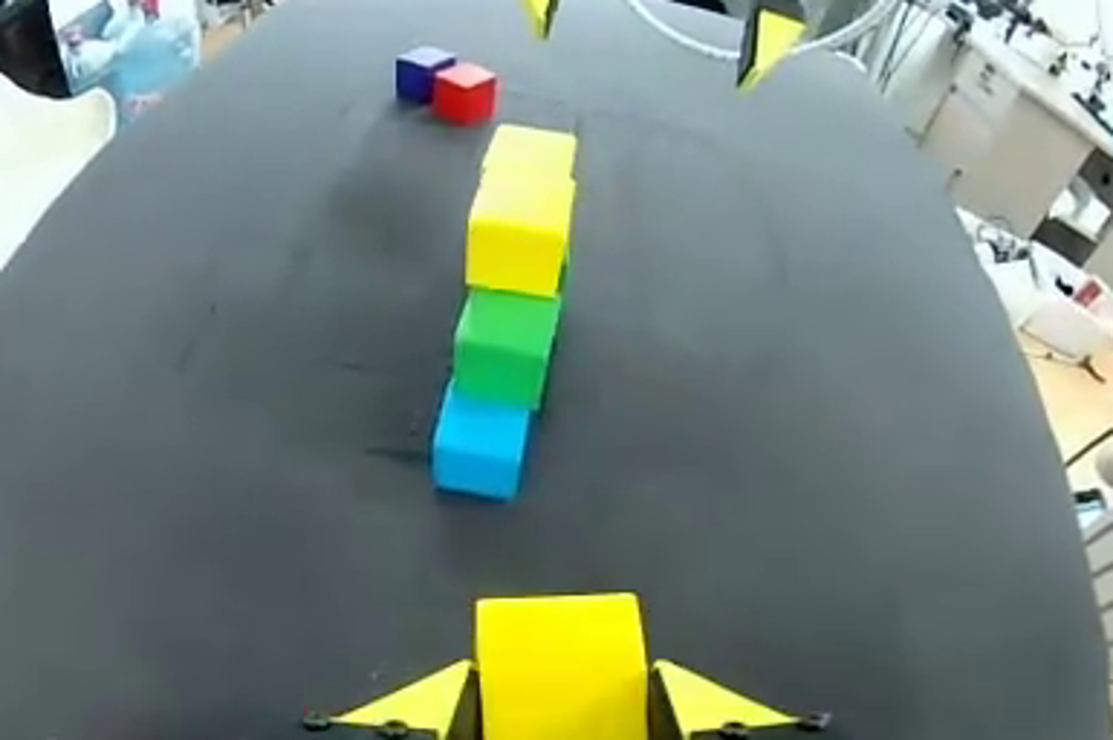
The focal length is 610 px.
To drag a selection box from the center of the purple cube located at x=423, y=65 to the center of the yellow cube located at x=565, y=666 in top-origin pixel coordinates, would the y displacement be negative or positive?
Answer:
positive
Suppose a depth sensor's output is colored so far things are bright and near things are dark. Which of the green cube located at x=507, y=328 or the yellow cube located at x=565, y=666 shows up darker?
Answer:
the yellow cube
